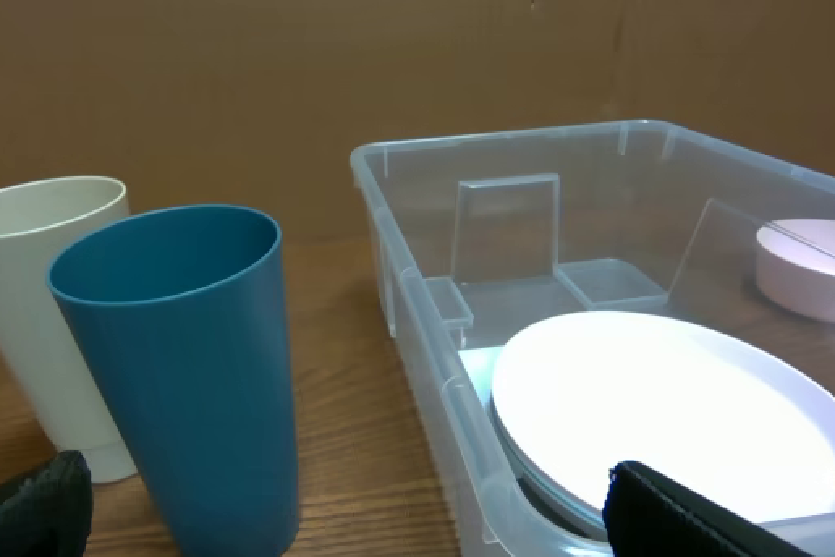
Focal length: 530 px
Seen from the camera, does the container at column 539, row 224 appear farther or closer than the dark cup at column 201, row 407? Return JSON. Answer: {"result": "farther"}
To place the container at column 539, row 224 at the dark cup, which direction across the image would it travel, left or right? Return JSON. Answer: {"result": "left"}
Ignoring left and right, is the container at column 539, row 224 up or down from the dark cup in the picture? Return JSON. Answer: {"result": "up"}
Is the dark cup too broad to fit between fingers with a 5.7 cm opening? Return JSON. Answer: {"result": true}
